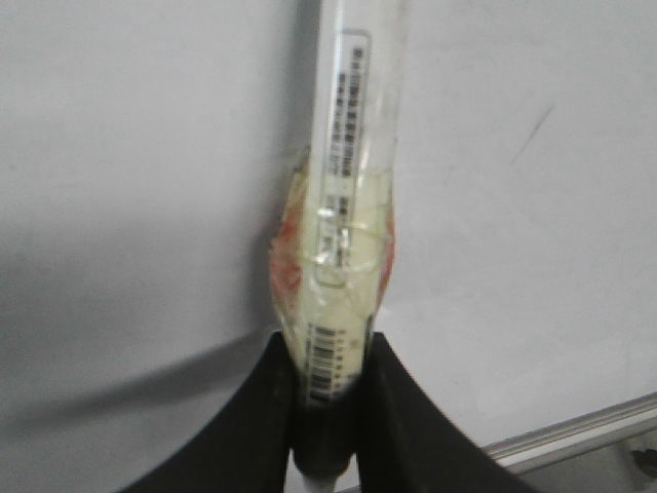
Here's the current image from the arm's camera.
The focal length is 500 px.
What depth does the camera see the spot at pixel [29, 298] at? 11 centimetres
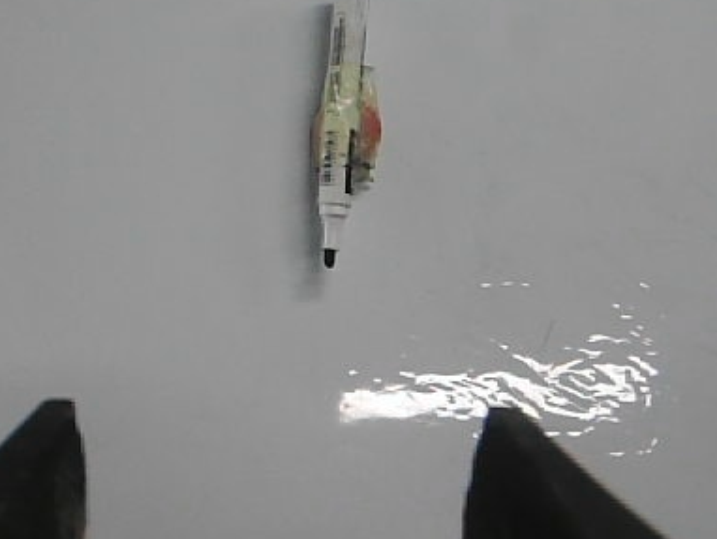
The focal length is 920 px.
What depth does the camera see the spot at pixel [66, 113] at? 40 centimetres
